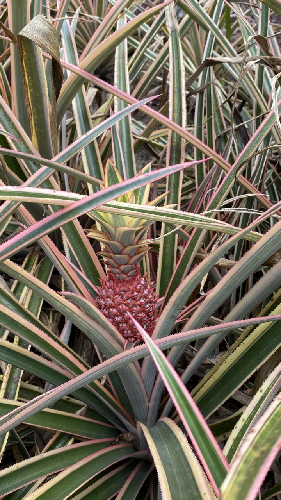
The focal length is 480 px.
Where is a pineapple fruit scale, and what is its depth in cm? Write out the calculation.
Pixel: (125, 262)
Edge pixels: (110, 162), (131, 342)
Size in pixels = sqrt((131 - 110)^2 + (342 - 162)^2) = 181 px
Actual size ≈ 26.4 cm
Distance from the camera = focal length * actual size / size in pixels = 480 * 26.4 / 181 = 70.0 cm
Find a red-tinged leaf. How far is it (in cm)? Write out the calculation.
Pixel: (189, 416)
Edge pixels: (129, 313), (222, 481)
Size in pixels = sqrt((222 - 129)^2 + (481 - 313)^2) = 192 px
Actual size ≈ 19.2 cm
Distance from the camera = focal length * actual size / size in pixels = 480 * 19.2 / 192 = 48.0 cm
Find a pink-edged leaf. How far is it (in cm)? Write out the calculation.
Pixel: (178, 130)
Edge pixels: (46, 54), (270, 202)
Size in pixels = sqrt((270 - 46)^2 + (202 - 54)^2) = 268 px
Actual size ≈ 48.0 cm
Distance from the camera = focal length * actual size / size in pixels = 480 * 48.0 / 268 = 86.0 cm
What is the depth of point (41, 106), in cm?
88.8
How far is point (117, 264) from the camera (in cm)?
69.2
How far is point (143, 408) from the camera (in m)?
0.73
